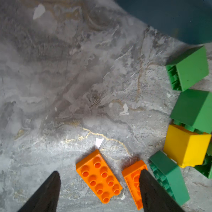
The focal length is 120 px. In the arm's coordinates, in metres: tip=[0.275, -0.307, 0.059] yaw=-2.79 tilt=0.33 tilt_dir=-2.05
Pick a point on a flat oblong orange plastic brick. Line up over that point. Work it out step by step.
Flat oblong orange plastic brick: at (99, 177)
Where the gripper would land: (87, 145)
Error right in the picture ≈ 0.012 m
Error up in the picture ≈ -0.036 m
Picture right, in the arm's axes = (cos(yaw), sin(yaw)) = (cos(-2.79), sin(-2.79)) = (-0.939, -0.344)
Picture up, in the arm's axes = (-sin(yaw), cos(yaw)) = (0.344, -0.939)
Move = error right × picture right + error up × picture up = 0.012 × (-0.939, -0.344) + (-0.036) × (0.344, -0.939) = (-0.024, 0.030) m
Goal = tip + move = (0.275, -0.307) + (-0.024, 0.030) = (0.251, -0.277) m
Length of the move = √((-0.024)² + 0.030²) = 0.038 m
Lined up before the move (within 0.02 m)? 0.038 ≥ 0.02, so no
